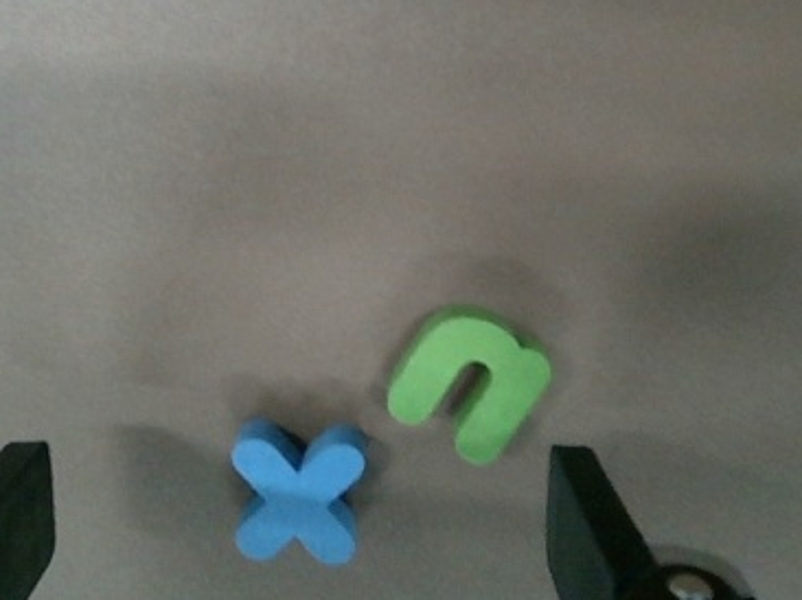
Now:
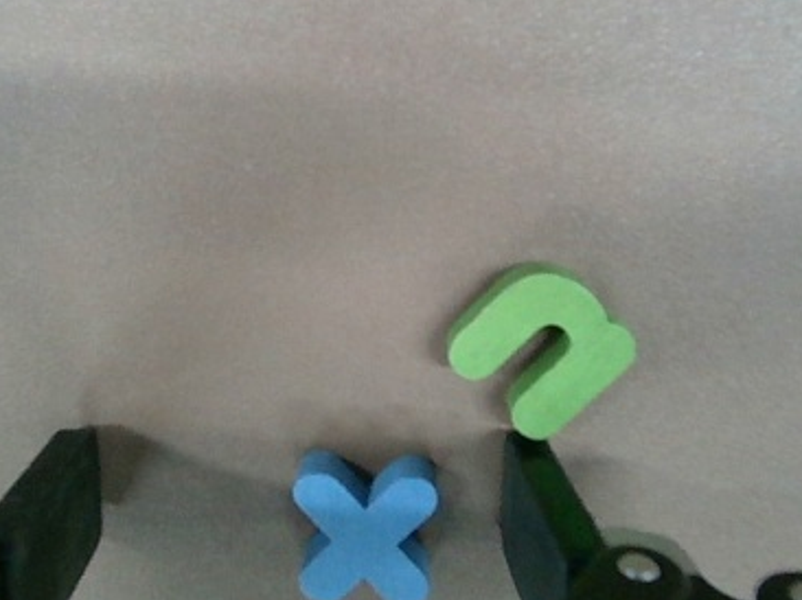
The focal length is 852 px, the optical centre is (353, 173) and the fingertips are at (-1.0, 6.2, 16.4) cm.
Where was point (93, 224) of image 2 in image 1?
[52, 205]
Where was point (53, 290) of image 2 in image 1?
[14, 266]
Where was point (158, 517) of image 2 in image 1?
[108, 480]
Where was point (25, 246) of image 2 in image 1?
out of view
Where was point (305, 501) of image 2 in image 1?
[243, 466]
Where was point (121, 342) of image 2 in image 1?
[76, 316]
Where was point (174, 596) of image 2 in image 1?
[120, 552]
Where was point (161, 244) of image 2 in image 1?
[115, 225]
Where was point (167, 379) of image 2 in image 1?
[119, 351]
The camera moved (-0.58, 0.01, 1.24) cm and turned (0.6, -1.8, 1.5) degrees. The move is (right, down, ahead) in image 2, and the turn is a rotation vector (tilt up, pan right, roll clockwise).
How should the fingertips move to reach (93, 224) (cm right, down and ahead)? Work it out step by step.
In image 1: (52, 205)
Lens distortion: small, but there's too little parallax to triangulate reliably
Depth ≈ 14.6 cm
Right of the camera = (x - centre x) * depth / focal length = (93 - 353) * 14.6 / 852 = -4.5 cm
Down from the camera = (y - centre y) * depth / focal length = (224 - 173) * 14.6 / 852 = 0.9 cm
Offset = (right, down, depth) - fingertips = (-4.5, 0.9, 14.6) - (-1.0, 6.2, 16.4) = (-3.5, -5.3, -1.8) cm
Between the fingers? no
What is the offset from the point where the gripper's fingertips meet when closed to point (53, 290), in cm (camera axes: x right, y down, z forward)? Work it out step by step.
In image 1: (14, 266)
Lens distortion: small
Corrected for the turn = (14, 266) rotated by (-0.6, 1.8, -1.5) degrees = (47, 282)
Disparity in y = 282 - 290 = -8 px, too small to triangulate
Depth ≈ 14.8 cm
Right of the camera = (x - centre x) * depth / focal length = (53 - 353) * 14.8 / 852 = -5.2 cm
Down from the camera = (y - centre y) * depth / focal length = (290 - 173) * 14.8 / 852 = 2.0 cm
Offset = (right, down, depth) - fingertips = (-5.2, 2.0, 14.8) - (-1.0, 6.2, 16.4) = (-4.2, -4.2, -1.6) cm
Between the fingers? no
